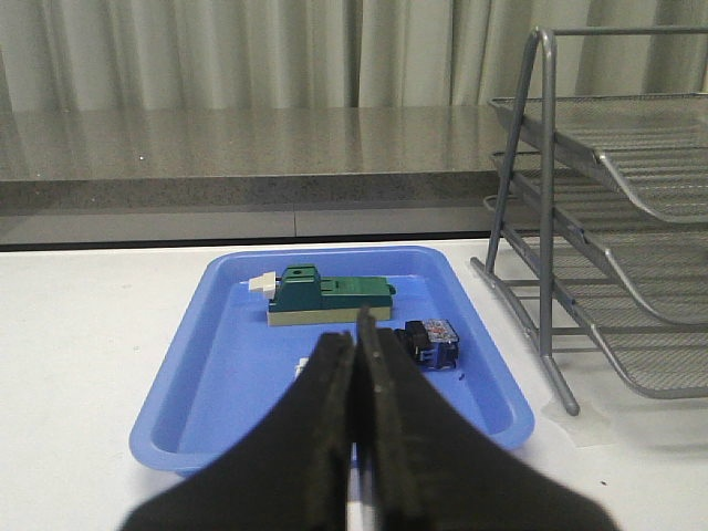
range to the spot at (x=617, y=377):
17.6 inches
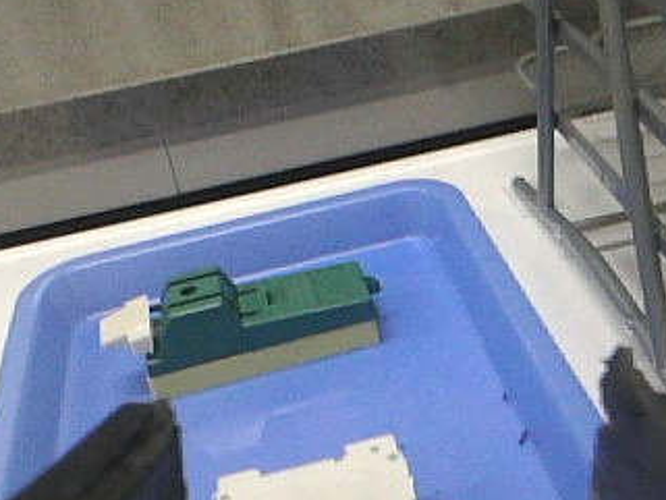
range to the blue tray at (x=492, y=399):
18.8 inches
